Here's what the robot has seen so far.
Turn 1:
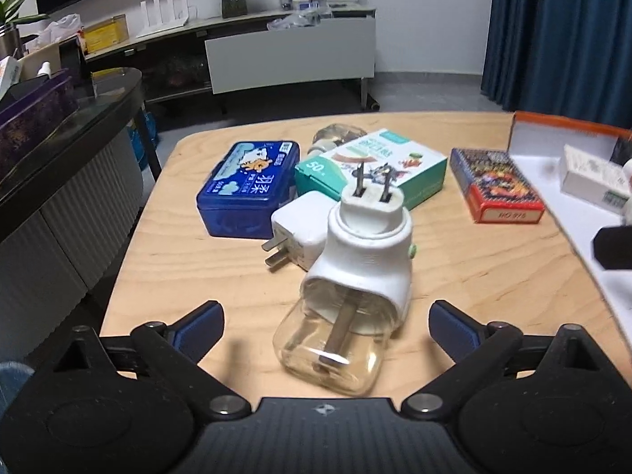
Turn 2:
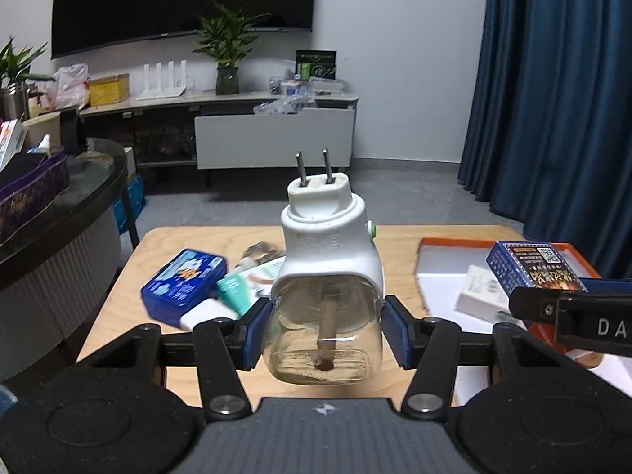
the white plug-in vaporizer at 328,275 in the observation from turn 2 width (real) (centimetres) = 4.6
